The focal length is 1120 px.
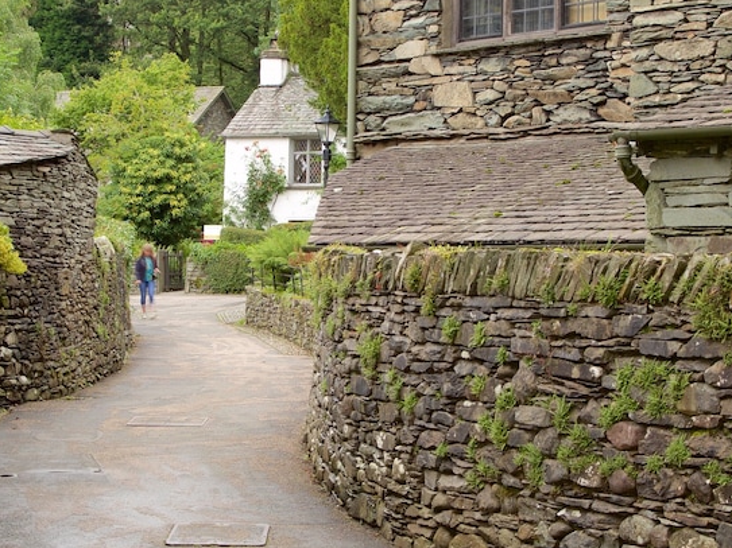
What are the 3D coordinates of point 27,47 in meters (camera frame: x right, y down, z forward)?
(-13.56, -9.08, 44.53)

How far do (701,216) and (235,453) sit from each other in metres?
6.46

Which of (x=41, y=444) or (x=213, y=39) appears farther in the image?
(x=213, y=39)

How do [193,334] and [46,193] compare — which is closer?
[46,193]

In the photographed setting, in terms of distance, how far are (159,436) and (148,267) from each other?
2018cm

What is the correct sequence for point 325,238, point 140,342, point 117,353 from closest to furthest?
point 325,238, point 117,353, point 140,342

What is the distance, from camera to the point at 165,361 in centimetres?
2261

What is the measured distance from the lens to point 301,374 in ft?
67.6

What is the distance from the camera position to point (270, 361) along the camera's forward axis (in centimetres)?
2229

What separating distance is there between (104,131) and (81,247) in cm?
2365

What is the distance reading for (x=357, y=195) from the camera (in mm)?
13747

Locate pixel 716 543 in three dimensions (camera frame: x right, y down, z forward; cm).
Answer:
(206, 158, 660)

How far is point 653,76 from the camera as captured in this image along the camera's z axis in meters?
12.1

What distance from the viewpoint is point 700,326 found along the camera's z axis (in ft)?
22.0

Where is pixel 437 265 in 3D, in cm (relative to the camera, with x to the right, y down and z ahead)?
(58, -7, 898)

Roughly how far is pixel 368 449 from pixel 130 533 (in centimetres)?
222

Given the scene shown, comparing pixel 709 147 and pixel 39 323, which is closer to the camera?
pixel 709 147

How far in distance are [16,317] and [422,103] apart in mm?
7531

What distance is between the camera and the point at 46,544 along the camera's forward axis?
9.49 meters

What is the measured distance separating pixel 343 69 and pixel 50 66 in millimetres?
35823

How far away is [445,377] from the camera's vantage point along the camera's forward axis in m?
8.91

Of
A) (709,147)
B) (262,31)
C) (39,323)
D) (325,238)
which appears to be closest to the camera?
(709,147)

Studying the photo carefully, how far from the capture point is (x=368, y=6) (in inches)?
577
